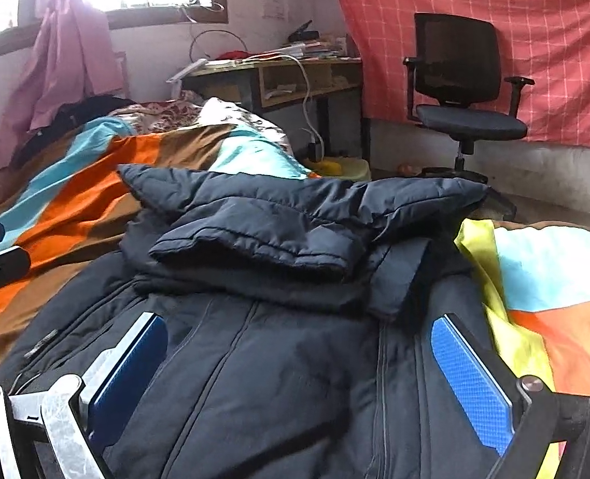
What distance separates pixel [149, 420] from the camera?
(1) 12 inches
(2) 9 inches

2

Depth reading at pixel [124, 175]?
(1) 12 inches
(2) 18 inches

2

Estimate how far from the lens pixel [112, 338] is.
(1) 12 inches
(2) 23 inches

1

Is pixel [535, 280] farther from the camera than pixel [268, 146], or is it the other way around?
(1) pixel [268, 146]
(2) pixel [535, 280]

1

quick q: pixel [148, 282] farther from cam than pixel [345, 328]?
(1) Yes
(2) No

1

